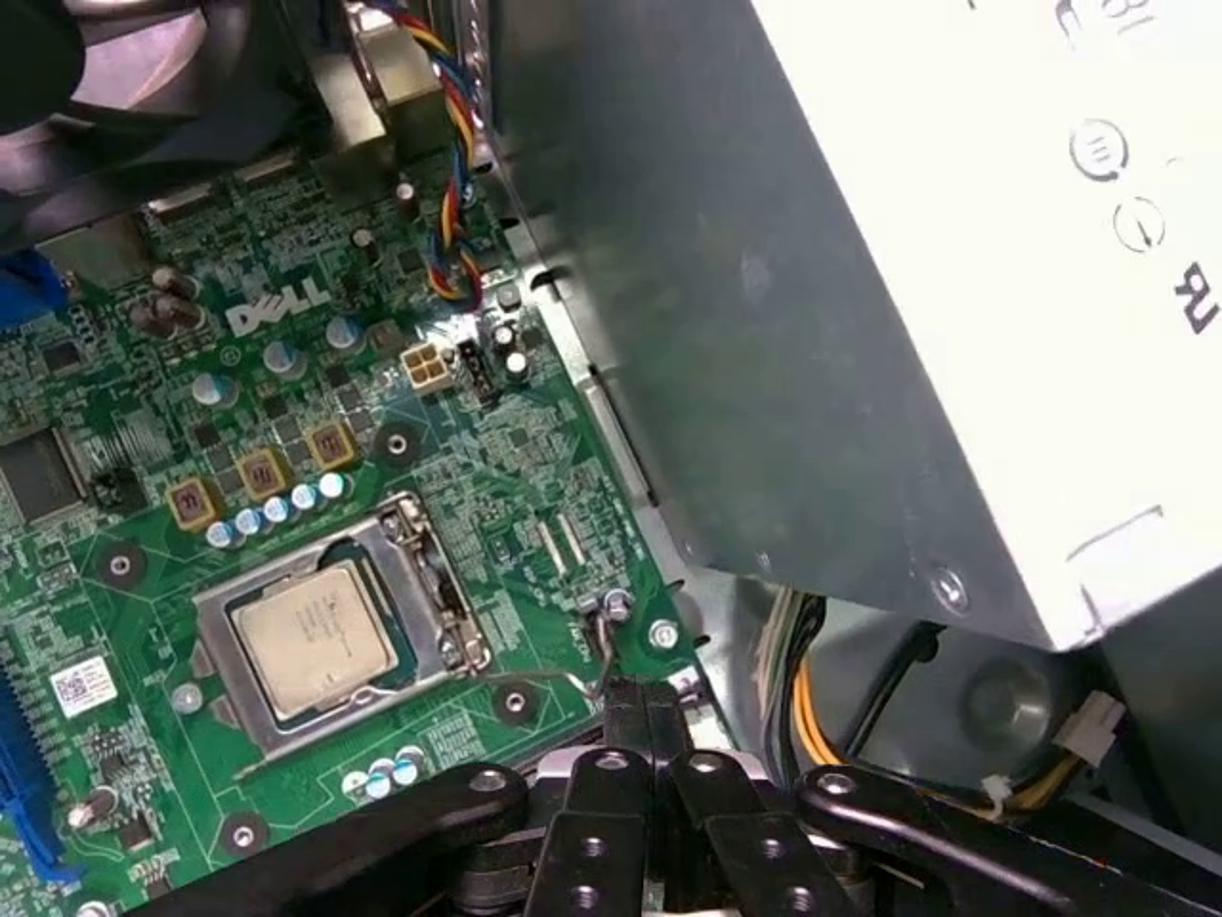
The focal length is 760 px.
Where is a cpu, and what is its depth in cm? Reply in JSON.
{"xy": [317, 640], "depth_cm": 19.0}
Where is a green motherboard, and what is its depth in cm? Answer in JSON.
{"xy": [172, 419], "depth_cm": 19.5}
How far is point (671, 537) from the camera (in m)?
0.219
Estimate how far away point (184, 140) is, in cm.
14.4
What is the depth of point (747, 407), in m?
0.117
